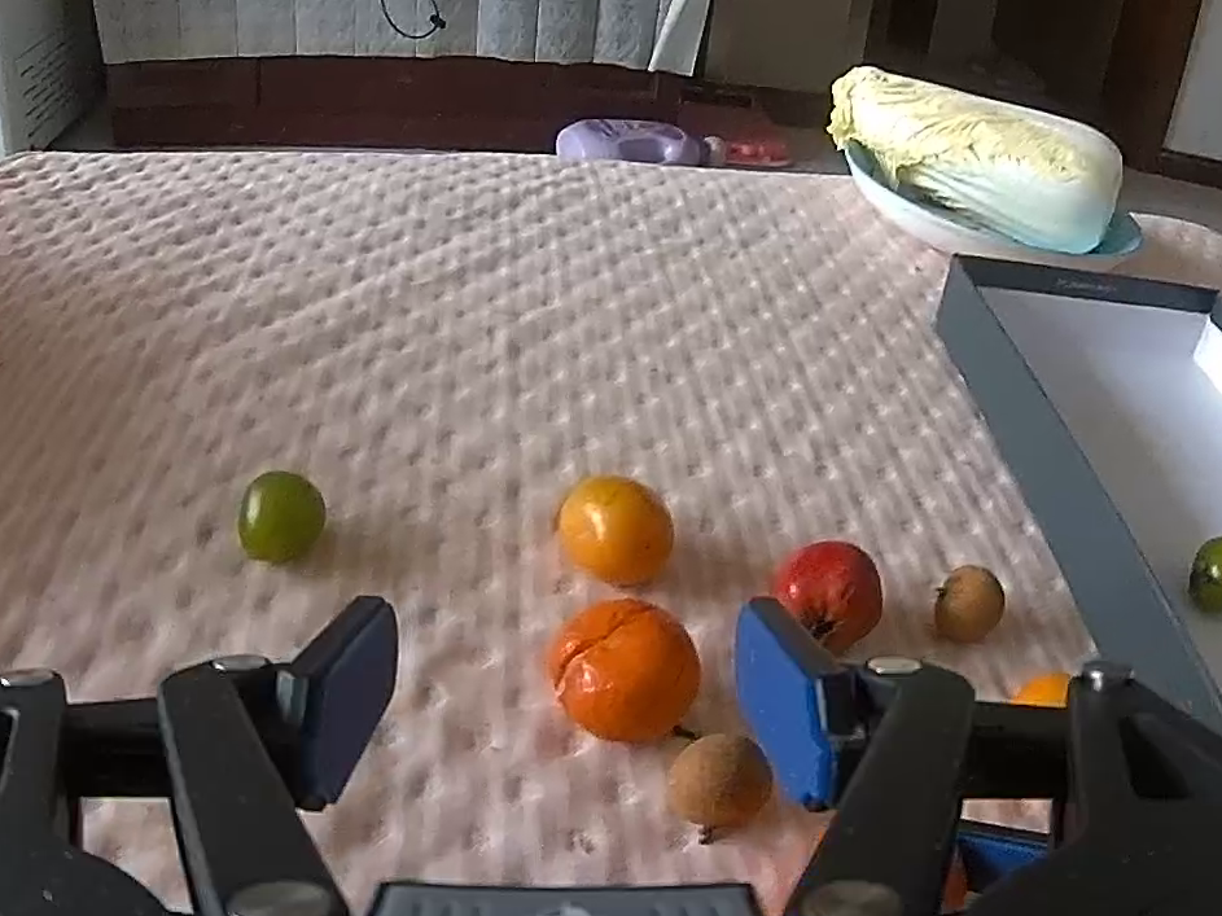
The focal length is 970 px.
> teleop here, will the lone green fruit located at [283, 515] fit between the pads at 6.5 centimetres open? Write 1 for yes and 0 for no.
1
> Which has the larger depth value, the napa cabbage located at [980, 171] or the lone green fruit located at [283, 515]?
the napa cabbage
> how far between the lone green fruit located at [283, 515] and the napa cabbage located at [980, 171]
18.2 inches
